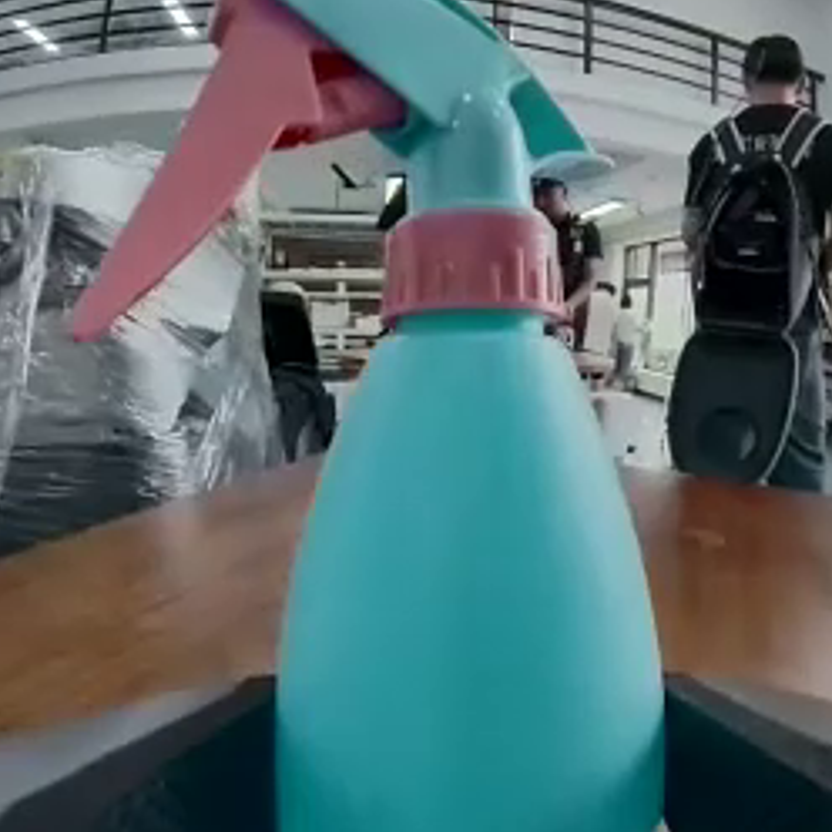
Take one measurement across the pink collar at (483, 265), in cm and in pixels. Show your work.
Actual size ≈ 2.5 cm
Edge pixels: (388, 269), (556, 262)
Size in pixels = √((556 − 388)² + (269 − 262)²) = 168 px
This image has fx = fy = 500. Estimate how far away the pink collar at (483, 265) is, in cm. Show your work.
Depth = focal length × actual size / size in pixels = 500 × 2.5 / 168 = 7.4 cm
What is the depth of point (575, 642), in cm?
6.1
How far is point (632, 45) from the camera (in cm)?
337.3
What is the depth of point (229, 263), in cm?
54.9
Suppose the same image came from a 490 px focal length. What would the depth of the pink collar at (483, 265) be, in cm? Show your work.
Depth = focal length × actual size / size in pixels = 490 × 2.5 / 168 = 7.3 cm
